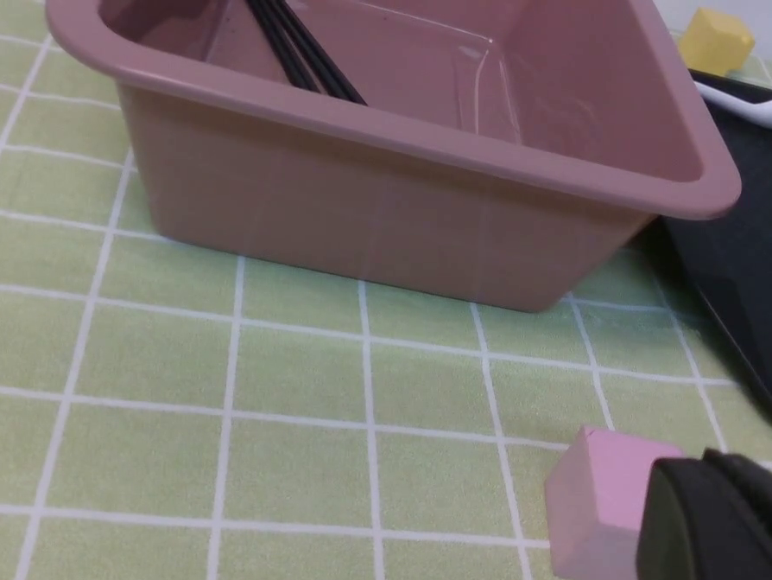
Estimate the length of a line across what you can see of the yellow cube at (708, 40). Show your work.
Real span ≈ 4.7 cm
Edge pixels: (683, 34), (750, 52)
Apparent span = √((750 − 683)² + (52 − 34)²) = 69 px
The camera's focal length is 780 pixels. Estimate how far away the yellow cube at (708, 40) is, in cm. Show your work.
Distance = focal length × real span / apparent span = 780 × 4.7 / 69 = 53.1 cm
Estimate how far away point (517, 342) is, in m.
0.315
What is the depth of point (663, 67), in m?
0.319
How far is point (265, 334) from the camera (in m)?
0.281
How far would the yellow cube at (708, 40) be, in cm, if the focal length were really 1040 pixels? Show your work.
Distance = focal length × real span / apparent span = 1040 × 4.7 / 69 = 70.8 cm
